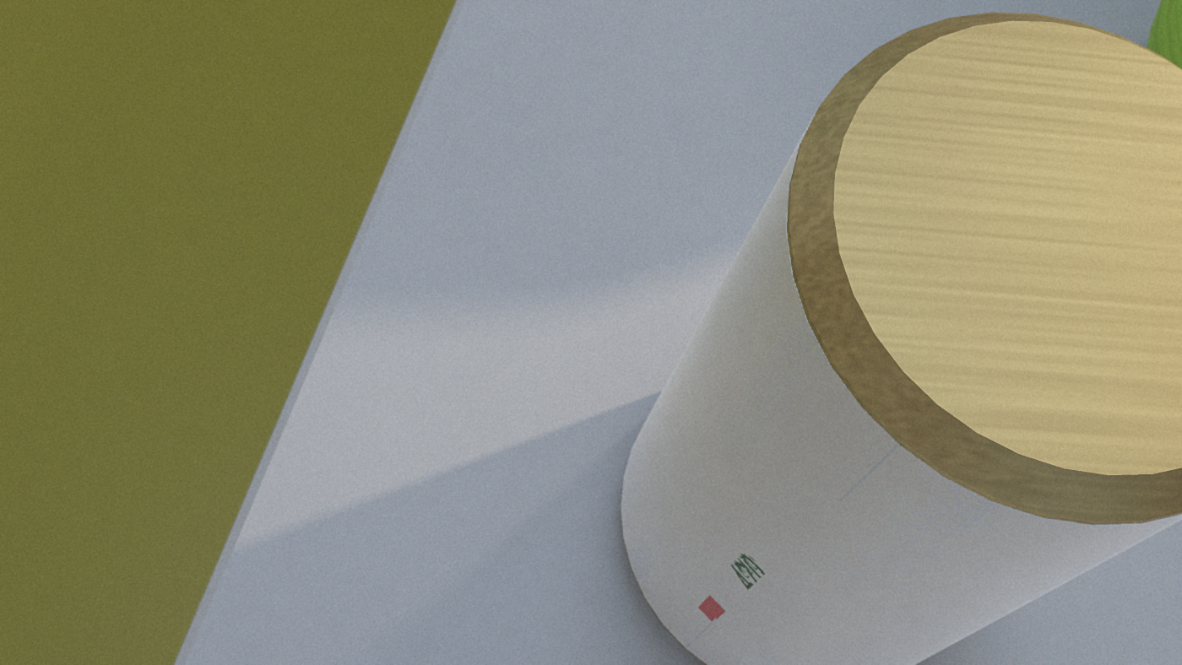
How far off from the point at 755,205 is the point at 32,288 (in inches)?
31.64

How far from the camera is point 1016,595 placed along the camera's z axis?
197 mm

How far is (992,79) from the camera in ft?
0.589

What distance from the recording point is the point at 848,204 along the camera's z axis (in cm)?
17.0

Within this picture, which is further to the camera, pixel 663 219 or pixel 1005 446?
pixel 663 219

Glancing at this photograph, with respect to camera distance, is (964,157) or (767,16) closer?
(964,157)

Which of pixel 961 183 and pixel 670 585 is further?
pixel 670 585

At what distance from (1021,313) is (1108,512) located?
0.024 metres

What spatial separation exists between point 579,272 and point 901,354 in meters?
0.140

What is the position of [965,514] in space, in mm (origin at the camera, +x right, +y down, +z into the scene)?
(42, 20, 169)

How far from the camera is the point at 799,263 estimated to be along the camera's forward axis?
170 millimetres

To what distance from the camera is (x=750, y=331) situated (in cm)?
18.8

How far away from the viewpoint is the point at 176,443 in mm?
977

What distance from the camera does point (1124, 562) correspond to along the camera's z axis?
29.1 cm

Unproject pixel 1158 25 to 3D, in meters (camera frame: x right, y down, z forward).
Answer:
(0.115, -0.062, 0.306)

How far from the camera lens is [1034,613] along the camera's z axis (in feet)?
0.932

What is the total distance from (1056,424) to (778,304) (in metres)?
0.034
